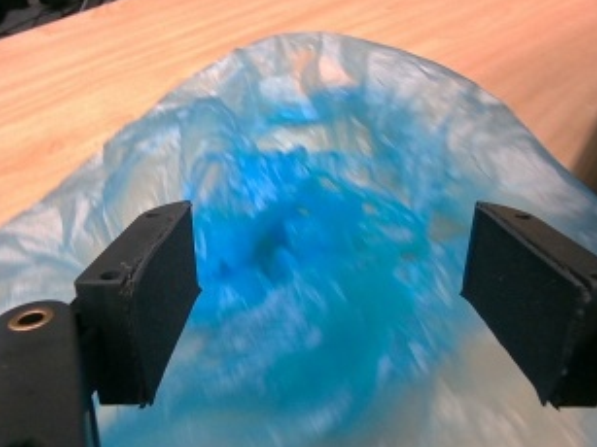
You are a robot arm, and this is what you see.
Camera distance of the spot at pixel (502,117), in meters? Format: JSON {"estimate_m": 0.205}
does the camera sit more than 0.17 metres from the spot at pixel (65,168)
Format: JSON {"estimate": true}
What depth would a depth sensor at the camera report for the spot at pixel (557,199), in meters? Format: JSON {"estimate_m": 0.184}
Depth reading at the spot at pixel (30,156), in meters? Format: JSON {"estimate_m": 0.296}
